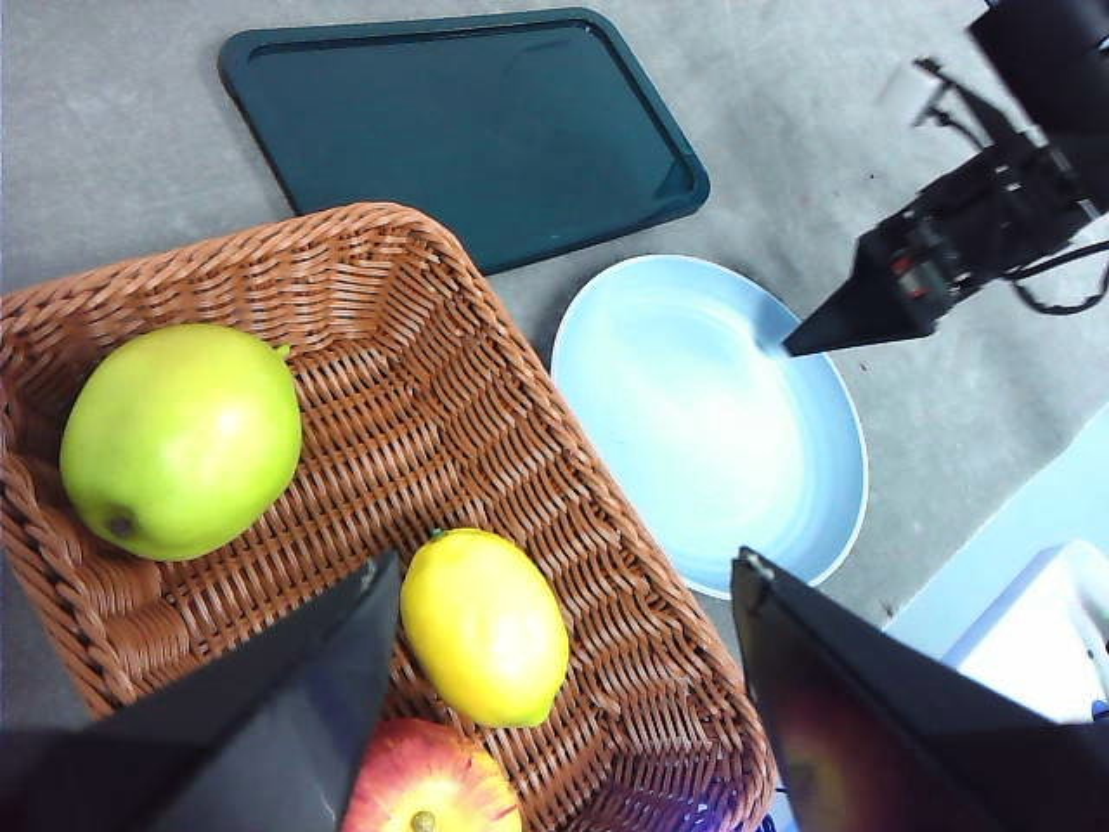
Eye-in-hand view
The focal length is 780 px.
Sanity check: how long is the lemon near 479,607 really? In cm, please.
7.8 cm
How wide should I open the fingers to get around the lemon near 479,607? In cm, please.
5.5 cm
From the camera's point of view, is the wicker basket near 441,425 or the green apple near 182,429 farther away?
the wicker basket
